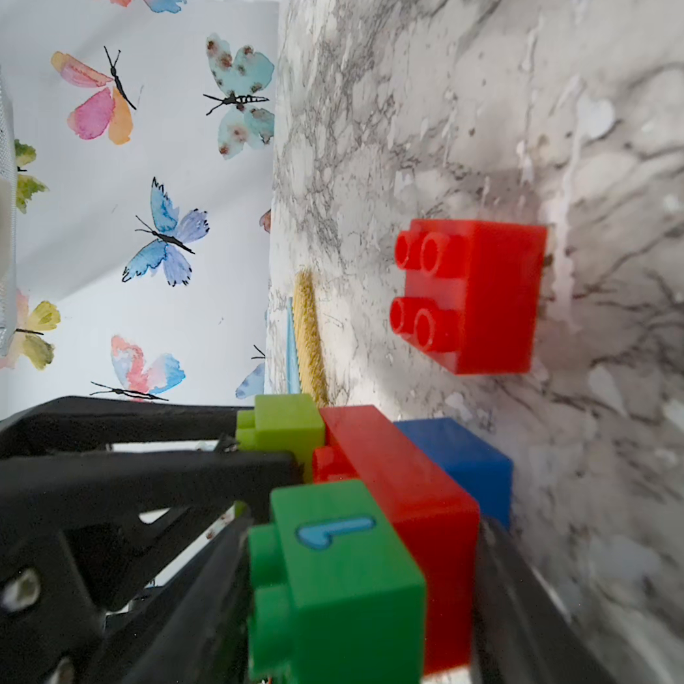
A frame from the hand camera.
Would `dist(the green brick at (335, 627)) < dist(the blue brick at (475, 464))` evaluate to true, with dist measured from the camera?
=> yes
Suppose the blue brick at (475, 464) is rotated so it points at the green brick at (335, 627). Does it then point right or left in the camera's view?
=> left
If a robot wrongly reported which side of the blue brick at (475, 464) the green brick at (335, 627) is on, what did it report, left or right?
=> right
